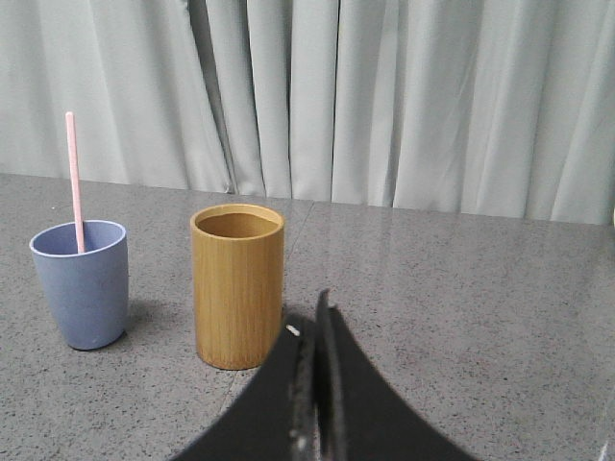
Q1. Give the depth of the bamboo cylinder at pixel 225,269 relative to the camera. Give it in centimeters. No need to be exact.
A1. 39 centimeters.

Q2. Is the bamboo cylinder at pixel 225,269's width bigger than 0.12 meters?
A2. No.

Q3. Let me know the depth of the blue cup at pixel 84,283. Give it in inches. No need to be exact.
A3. 16 inches.

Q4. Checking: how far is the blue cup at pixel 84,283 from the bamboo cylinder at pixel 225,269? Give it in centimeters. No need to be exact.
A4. 13 centimeters.

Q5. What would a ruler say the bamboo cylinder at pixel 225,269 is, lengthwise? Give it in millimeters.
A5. 150 millimeters.

